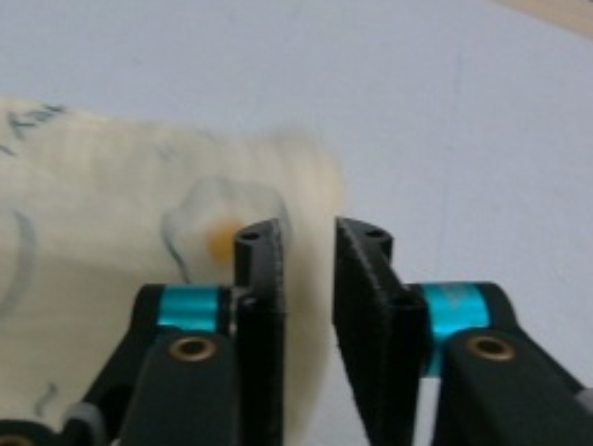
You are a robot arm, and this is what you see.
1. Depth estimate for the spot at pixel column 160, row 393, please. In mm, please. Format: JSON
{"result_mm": 59}
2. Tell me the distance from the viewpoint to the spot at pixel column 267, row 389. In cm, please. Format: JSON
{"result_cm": 7.5}
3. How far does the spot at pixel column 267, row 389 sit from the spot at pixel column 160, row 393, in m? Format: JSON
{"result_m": 0.020}
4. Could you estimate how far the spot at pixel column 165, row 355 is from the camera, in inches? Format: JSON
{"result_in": 2.6}
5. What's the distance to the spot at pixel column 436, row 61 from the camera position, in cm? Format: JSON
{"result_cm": 22.4}
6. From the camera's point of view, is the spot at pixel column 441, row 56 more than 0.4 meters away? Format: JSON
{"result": false}
